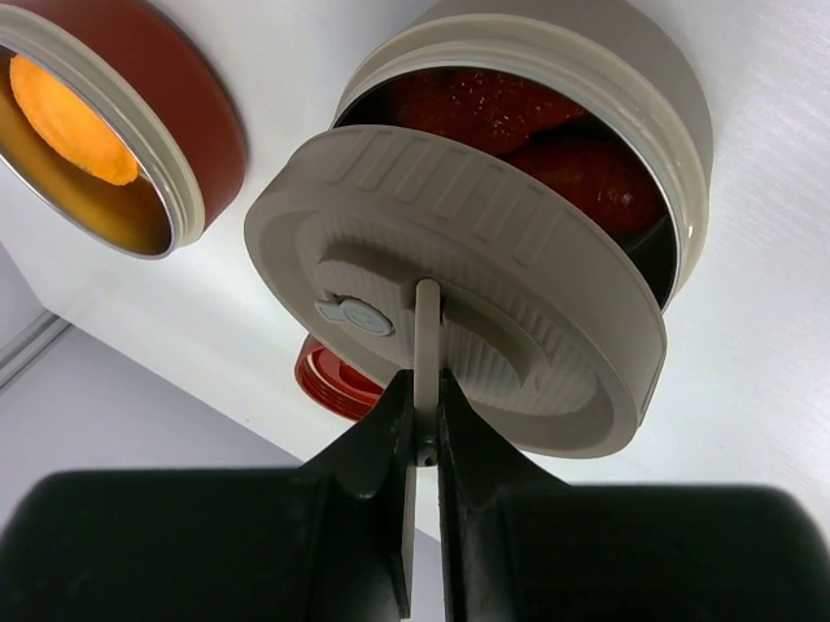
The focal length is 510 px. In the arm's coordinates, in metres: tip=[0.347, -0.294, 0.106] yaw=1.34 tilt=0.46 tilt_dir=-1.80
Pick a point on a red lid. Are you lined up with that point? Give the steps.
Red lid: pixel (335, 385)
Going straight down, the gripper lands at: (524, 207)
Error right in the image ≈ -0.098 m
Error up in the image ≈ -0.160 m
Image right, in the arm's axes = (cos(yaw), sin(yaw)) = (cos(1.34), sin(1.34)) = (0.229, 0.973)
Image up, in the arm's axes = (-sin(yaw), cos(yaw)) = (-0.973, 0.229)
Move = error right * image right + error up * image up = -0.098 * (0.229, 0.973) + (-0.160) * (-0.973, 0.229) = (0.133, -0.132) m
Goal = tip + move = (0.347, -0.294) + (0.133, -0.132) = (0.480, -0.426) m
Distance to move = sqrt(0.133^2 + (-0.132)^2) = 0.187 m
Lined up (within 0.02 m)? 0.187 >= 0.02, so no
